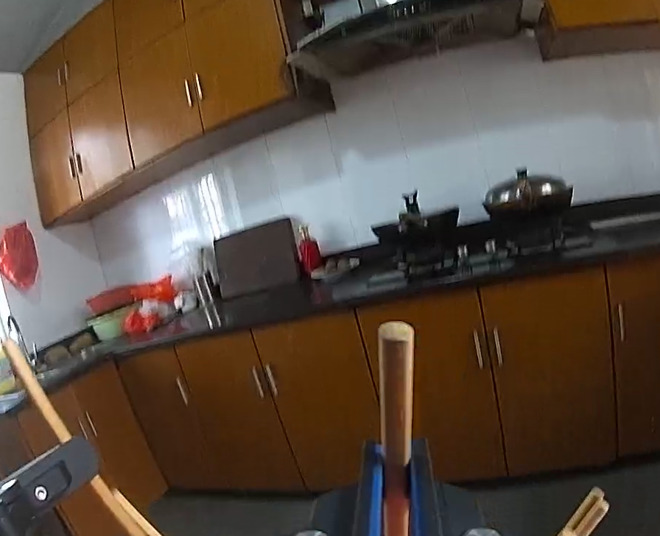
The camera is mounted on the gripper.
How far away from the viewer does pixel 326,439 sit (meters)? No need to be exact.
1.48 m
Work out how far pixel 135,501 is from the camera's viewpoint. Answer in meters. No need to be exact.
1.64 m
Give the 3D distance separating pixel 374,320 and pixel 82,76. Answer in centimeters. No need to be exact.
185 cm
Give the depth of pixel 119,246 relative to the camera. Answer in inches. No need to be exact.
95 in
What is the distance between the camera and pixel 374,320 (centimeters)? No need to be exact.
134 cm
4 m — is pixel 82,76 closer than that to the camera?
yes
